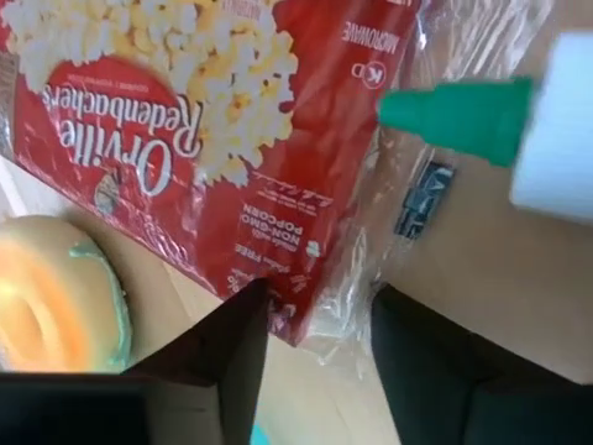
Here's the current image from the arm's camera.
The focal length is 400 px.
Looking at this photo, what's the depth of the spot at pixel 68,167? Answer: 121 mm
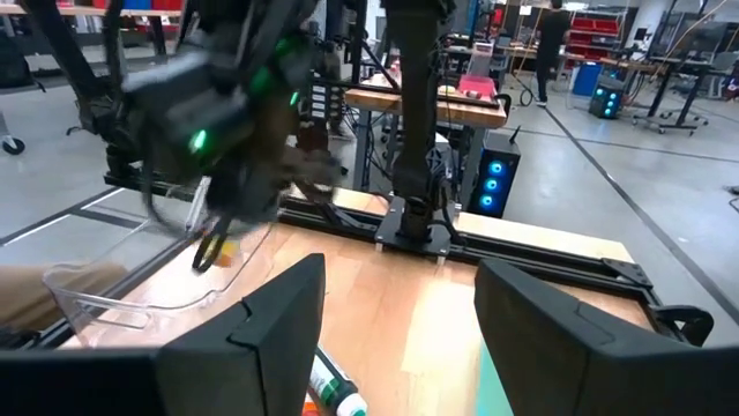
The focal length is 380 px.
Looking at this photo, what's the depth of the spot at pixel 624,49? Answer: 4928 mm
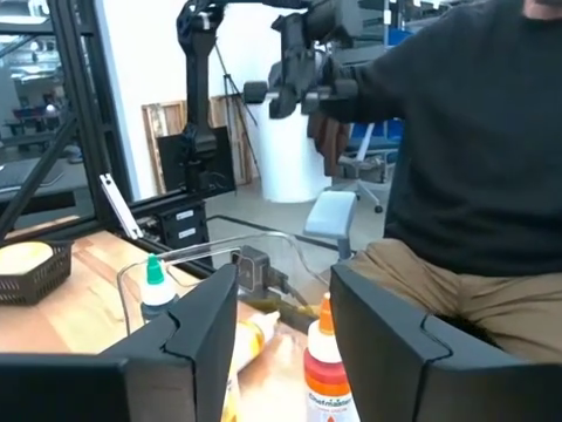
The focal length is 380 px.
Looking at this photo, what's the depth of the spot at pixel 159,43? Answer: 3174 mm
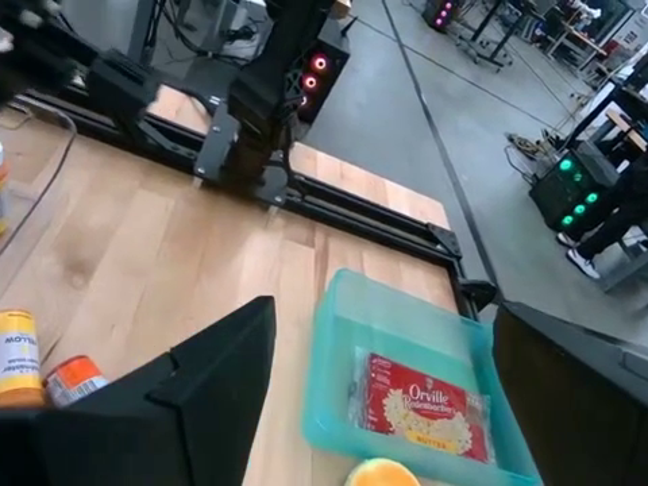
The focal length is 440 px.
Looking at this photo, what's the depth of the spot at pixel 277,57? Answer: 492 mm
